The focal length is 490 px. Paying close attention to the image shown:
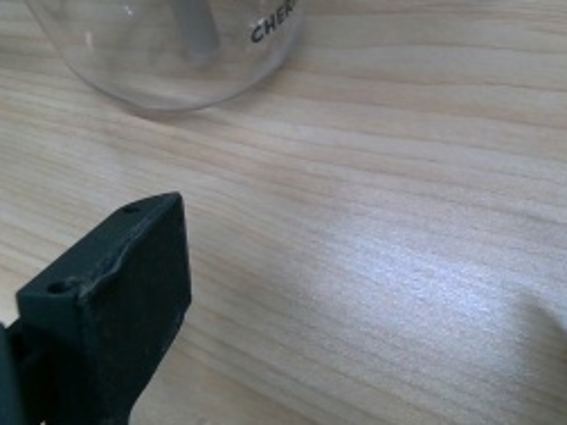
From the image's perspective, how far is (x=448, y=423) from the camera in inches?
3.73

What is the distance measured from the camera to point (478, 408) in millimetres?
95

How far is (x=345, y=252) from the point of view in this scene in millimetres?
117

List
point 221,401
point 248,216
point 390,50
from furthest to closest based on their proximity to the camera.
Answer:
point 390,50, point 248,216, point 221,401

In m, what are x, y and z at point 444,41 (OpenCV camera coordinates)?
(0.051, -0.054, 0.148)

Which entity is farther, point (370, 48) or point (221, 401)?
point (370, 48)

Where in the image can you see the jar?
(169, 12)

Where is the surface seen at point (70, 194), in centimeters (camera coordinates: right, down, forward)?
(-5.6, -0.5, 13.7)

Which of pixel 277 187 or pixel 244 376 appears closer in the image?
pixel 244 376

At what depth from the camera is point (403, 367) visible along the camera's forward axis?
10.1cm

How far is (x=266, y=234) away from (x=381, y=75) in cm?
6.2

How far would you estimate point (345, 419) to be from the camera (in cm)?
9.8

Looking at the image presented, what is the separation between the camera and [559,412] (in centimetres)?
9.2

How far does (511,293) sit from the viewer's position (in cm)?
10.6

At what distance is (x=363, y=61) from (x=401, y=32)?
0.018m

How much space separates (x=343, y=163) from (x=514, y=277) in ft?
0.170

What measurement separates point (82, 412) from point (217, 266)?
0.054 m

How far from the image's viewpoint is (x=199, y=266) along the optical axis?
121 mm
